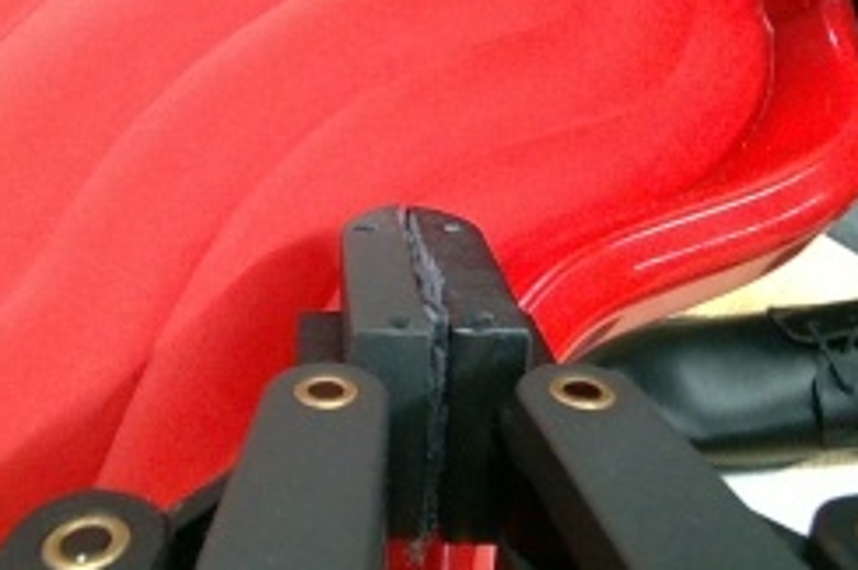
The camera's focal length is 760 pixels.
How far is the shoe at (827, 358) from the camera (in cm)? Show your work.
Physical size: about 7.6 cm
Endpoints: (823, 305), (834, 448)
Size in the image = sqrt((834 - 823)^2 + (448 - 305)^2) = 143 px
Distance = focal length * physical size / size in the image = 760 * 7.6 / 143 = 40.4 cm
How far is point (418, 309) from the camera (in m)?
0.082
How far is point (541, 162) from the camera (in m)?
0.134
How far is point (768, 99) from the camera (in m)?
0.159
